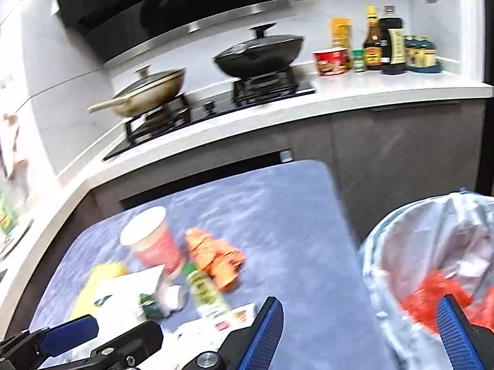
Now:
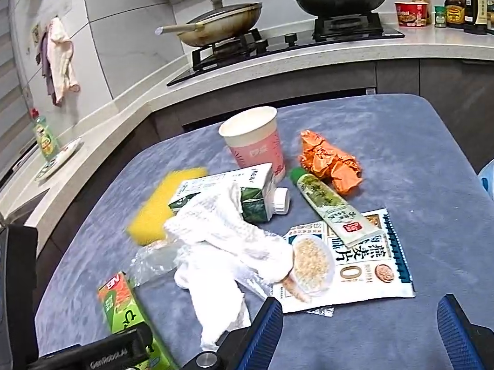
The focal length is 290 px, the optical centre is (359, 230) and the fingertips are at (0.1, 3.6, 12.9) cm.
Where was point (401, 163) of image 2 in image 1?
[280, 248]
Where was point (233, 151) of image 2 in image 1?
[136, 254]
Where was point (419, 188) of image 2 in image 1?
[291, 276]
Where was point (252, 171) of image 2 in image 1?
[150, 274]
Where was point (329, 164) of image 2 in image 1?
[210, 262]
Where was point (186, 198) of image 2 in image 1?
[103, 299]
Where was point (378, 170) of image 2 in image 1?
[258, 259]
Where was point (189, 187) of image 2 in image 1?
[106, 288]
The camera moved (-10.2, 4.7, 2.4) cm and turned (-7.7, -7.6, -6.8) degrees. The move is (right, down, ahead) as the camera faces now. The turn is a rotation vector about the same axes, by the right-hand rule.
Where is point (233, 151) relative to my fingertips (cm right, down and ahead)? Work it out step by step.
In image 1: (136, 254)
Lens distortion: too large to triangulate
Estimated depth ~ 29.7 cm
Right of the camera ~ -14.3 cm
Down from the camera ~ -8.9 cm
Offset = (right, down, depth) - fingertips = (-14.3, -8.9, 29.7) - (0.1, 3.6, 12.9) = (-14.4, -12.5, 16.8) cm
Between the fingers? no
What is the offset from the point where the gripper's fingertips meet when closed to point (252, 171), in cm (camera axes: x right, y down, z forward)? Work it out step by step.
In image 1: (150, 274)
Lens distortion: too large to triangulate
Estimated depth ~ 27.7 cm
Right of the camera ~ -10.9 cm
Down from the camera ~ -6.0 cm
Offset = (right, down, depth) - fingertips = (-10.9, -6.0, 27.7) - (0.1, 3.6, 12.9) = (-11.0, -9.6, 14.8) cm
Between the fingers? no
